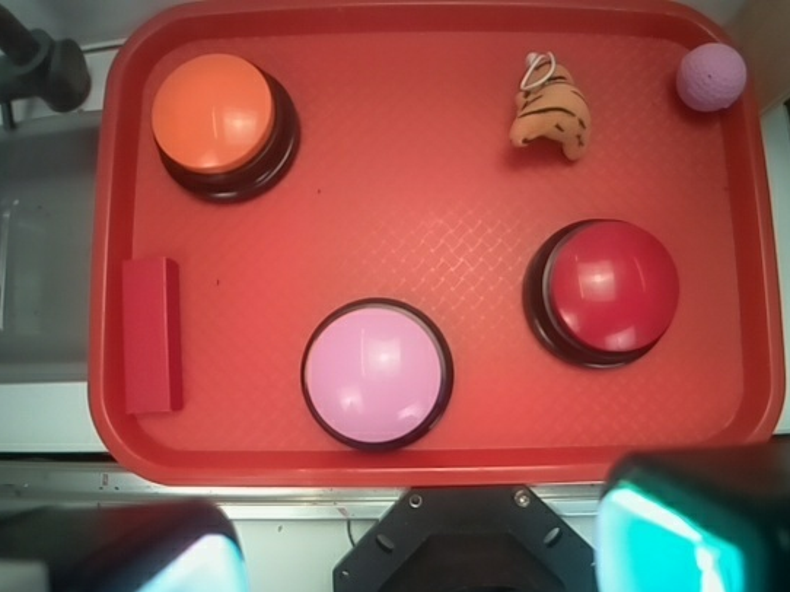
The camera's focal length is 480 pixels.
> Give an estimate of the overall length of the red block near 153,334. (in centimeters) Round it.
9 cm.
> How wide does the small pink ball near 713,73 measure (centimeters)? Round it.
4 cm.
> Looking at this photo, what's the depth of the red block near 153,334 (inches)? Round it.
11 in.
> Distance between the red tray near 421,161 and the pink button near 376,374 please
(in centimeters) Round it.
14 cm.
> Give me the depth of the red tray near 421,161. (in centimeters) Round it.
29 cm.
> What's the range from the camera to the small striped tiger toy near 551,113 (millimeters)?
255 mm.
